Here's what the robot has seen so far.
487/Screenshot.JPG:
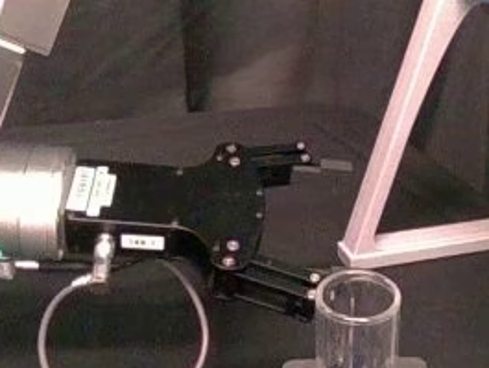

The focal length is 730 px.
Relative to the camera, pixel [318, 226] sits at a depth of 59.0 cm.
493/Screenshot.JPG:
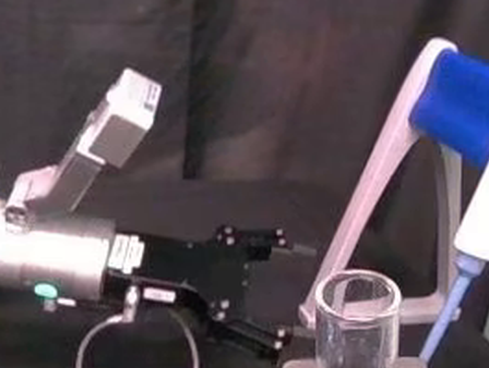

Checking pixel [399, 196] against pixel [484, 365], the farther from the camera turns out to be pixel [399, 196].
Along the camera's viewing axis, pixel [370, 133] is 101.2 cm out.
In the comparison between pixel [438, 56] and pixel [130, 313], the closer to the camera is pixel [130, 313].
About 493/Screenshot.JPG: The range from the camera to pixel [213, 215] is 87.7 cm.
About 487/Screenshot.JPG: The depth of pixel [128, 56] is 77.3 cm.
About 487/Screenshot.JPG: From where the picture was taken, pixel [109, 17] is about 74.9 cm away.
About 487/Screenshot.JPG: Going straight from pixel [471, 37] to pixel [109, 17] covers 42.7 cm.
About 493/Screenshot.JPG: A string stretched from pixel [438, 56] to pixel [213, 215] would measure 37.3 cm.
